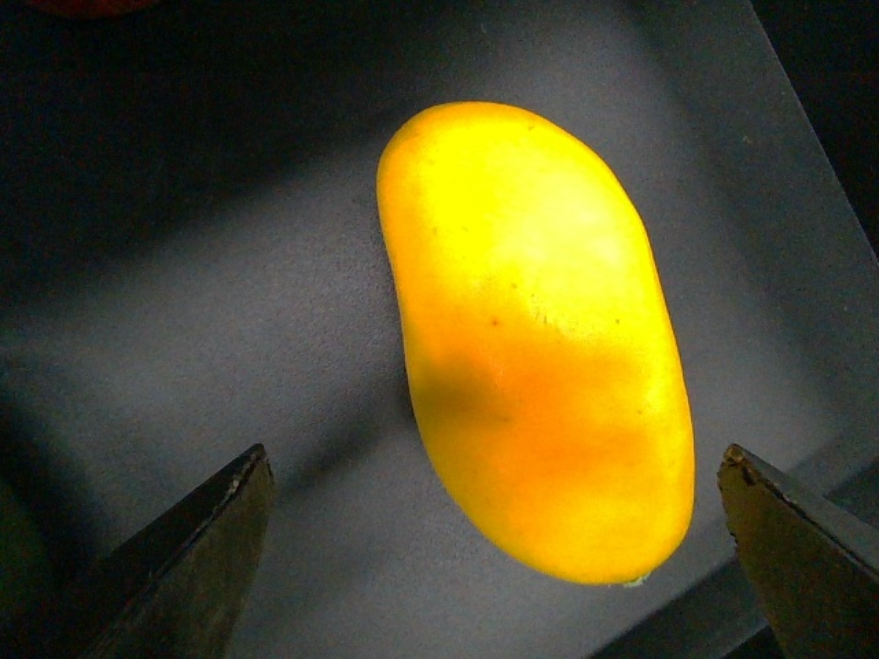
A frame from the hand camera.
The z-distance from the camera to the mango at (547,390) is 0.101 meters.
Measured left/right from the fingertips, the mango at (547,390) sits 0.012 meters to the right.
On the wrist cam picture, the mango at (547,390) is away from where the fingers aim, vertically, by 0.010 meters up.
